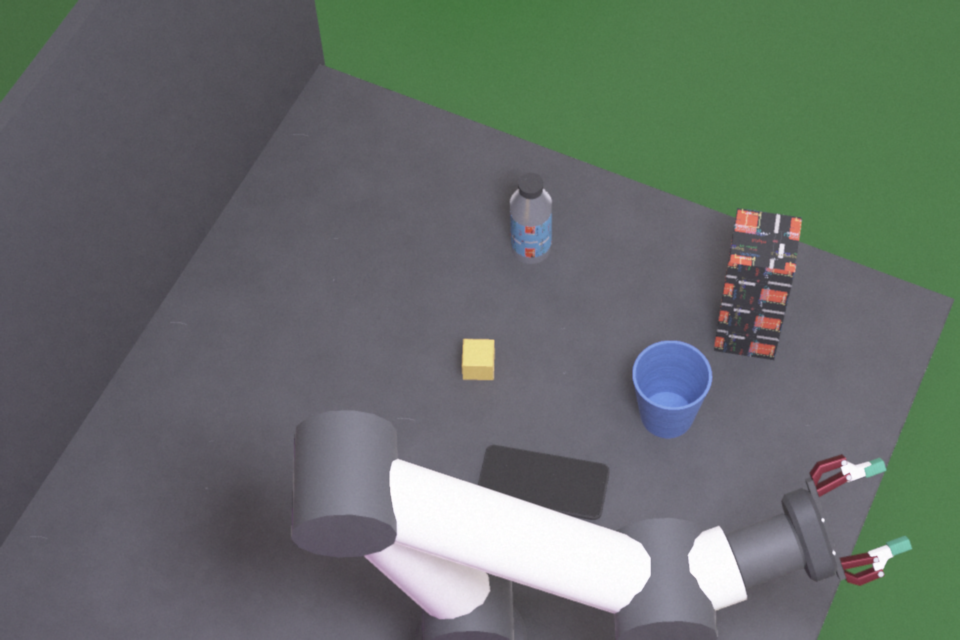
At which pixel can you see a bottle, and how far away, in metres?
(530, 220), 2.146 metres

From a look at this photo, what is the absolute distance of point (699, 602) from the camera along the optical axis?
64.00 inches

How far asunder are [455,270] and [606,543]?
0.670 metres

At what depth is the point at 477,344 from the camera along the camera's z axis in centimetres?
213.1

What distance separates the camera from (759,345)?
212.6cm

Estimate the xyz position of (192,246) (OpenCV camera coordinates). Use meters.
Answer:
(-0.362, -0.092, 2.238)

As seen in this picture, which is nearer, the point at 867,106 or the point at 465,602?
the point at 465,602

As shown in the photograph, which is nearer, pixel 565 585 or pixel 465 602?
pixel 565 585

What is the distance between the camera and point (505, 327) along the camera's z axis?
2.184m

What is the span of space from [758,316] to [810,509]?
1.528 ft

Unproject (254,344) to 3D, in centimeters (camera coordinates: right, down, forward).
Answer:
(-27.6, 3.0, 218.2)

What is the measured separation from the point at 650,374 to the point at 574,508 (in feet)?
0.599

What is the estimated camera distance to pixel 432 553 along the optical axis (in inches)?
63.45

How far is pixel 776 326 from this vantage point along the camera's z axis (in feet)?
6.830

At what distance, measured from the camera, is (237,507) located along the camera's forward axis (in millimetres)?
2071

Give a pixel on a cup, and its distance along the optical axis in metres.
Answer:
[670,386], 2.118 metres

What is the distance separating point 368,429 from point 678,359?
1.950ft

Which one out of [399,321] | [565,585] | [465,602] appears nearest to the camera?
[565,585]

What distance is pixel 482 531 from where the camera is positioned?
1595mm
